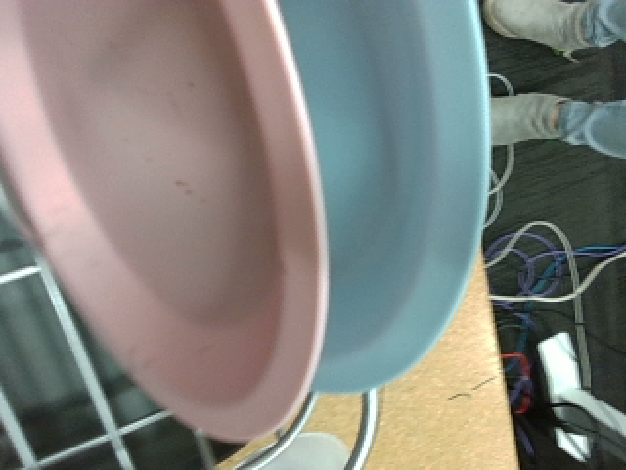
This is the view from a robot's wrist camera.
Would the point at column 161, row 375 be farther from the viewpoint than the point at column 141, row 79?
yes
Estimate, in the real 3D scene, the distance from the point at column 141, row 79 to the point at column 161, row 375. In cm, please.
8.3
Quick one: the point at column 419, row 335 or the point at column 2, row 341, which is farther out from the camera?
point at column 2, row 341
Estimate the distance between the camera and the point at column 468, row 34. In cm, please.
9.0
How far apart, point to point, are the point at column 468, row 34 and the point at column 419, row 335, in cm?
6.1
Checking: how far is the point at column 556, row 165 from my camera right now, in cm?
132.6
Estimate depth: the point at column 607, row 234. In cm, please.
144.6
